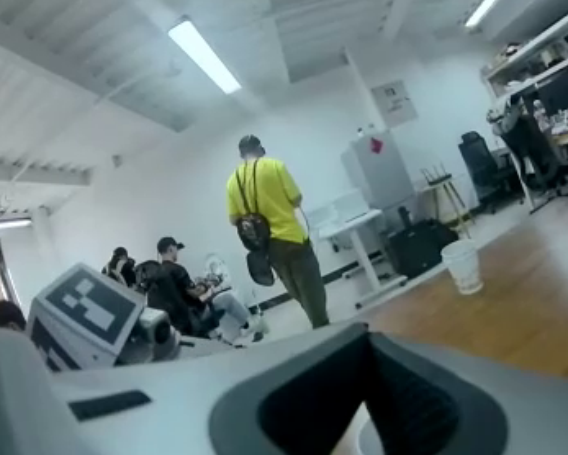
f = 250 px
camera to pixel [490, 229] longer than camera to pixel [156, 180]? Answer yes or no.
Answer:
no
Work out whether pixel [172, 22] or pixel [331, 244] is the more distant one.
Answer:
pixel [331, 244]
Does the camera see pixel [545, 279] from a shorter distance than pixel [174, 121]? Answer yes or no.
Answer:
yes
